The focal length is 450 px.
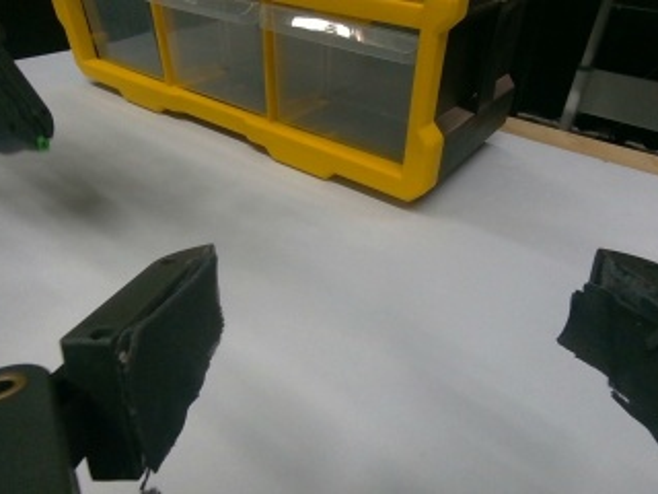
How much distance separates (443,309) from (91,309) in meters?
0.171

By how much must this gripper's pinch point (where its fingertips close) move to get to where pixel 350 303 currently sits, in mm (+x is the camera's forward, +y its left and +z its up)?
(112, 4, -20)

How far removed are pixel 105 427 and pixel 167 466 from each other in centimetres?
11.1

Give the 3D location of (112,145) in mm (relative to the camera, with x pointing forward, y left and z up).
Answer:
(359, 169, 80)

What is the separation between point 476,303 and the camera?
224 millimetres

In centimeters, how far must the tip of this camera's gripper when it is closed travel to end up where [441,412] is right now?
9.2

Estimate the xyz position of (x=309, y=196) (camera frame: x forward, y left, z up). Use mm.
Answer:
(303, 12, 34)

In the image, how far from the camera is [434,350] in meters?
0.201

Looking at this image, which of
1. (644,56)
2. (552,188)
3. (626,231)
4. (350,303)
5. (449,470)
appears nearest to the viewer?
(449,470)

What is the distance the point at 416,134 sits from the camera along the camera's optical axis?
257mm

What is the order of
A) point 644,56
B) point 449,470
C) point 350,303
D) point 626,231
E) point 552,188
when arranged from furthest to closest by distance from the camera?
point 644,56 > point 552,188 > point 626,231 > point 350,303 > point 449,470

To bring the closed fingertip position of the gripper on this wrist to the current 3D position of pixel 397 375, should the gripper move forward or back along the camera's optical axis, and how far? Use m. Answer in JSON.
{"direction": "forward", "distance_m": 0.079}

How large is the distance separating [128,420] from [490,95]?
1.014ft

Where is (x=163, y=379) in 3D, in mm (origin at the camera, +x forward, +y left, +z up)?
(73, 26, -21)

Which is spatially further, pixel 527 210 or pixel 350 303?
pixel 527 210

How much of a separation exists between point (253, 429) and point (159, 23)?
33.0cm

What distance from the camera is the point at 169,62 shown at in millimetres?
382

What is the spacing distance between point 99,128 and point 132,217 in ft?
0.479

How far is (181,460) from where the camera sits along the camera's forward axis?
16.3 cm

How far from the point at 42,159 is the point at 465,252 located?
30.8 cm

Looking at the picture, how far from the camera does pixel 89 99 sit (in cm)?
43.2

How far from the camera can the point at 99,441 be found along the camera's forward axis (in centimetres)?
6.7

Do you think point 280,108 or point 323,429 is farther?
point 280,108

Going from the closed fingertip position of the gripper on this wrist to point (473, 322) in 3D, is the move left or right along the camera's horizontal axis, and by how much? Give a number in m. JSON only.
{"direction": "right", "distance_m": 0.056}

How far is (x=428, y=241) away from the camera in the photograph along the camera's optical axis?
0.871 feet

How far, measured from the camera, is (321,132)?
1.034 feet
